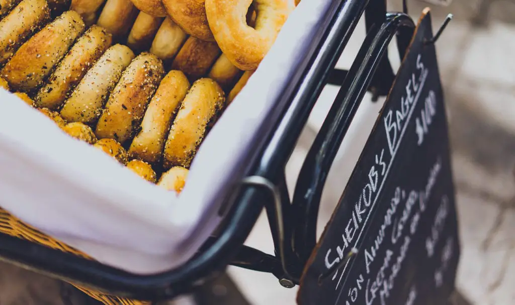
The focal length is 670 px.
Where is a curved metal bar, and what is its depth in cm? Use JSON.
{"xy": [338, 130], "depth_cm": 77.2}
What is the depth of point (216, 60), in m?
1.01
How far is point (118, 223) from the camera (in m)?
0.71
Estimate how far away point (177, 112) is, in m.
0.96
